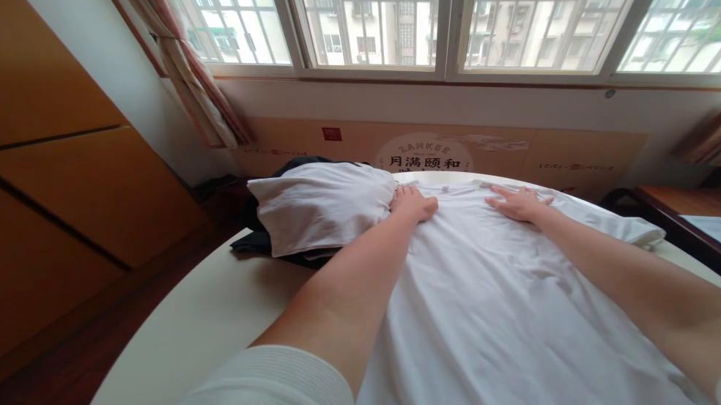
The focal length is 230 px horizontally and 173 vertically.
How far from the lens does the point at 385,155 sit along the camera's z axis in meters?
1.390

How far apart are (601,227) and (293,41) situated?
4.977 feet

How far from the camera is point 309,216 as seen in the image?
1.222ft

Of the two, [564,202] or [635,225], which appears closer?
[635,225]

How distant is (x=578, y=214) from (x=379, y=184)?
41.2 cm

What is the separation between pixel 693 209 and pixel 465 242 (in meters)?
1.181

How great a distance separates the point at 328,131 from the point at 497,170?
103.9cm

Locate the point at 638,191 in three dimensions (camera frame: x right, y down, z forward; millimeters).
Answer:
(1408, -52, 893)

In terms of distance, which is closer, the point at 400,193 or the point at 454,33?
the point at 400,193

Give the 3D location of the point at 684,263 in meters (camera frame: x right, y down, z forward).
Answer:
(0.499, 0.135, 0.270)

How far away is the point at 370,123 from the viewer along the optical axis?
1257mm

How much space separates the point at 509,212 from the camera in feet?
1.358

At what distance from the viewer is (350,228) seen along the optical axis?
36.1cm

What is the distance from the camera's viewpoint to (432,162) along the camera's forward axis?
1.329 metres

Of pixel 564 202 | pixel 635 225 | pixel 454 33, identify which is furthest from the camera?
pixel 454 33

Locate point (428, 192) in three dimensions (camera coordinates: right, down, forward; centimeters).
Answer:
(16.8, -3.1, 56.1)

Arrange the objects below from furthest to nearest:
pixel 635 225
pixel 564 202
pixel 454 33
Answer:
pixel 454 33 → pixel 564 202 → pixel 635 225

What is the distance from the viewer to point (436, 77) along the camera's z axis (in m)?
0.992

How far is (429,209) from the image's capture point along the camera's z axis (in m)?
0.460

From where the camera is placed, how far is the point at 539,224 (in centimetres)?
35.4

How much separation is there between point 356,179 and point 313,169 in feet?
0.250

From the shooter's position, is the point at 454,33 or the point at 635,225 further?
the point at 454,33

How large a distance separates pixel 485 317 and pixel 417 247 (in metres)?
0.161
